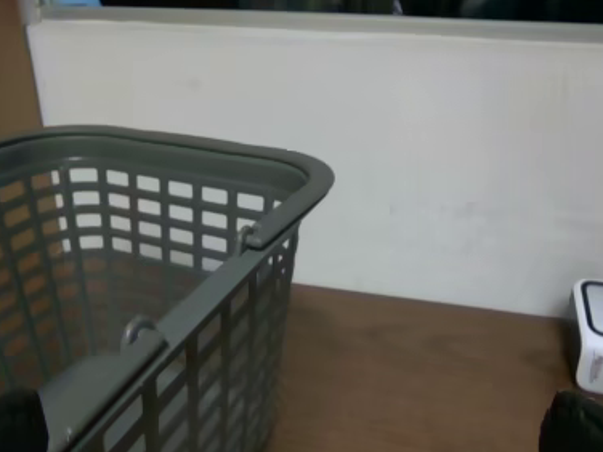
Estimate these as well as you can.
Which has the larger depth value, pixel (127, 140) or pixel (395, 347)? pixel (395, 347)
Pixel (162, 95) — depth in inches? 27.5
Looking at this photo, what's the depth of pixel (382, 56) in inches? 24.8
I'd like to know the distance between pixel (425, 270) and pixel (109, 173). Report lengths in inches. 17.3
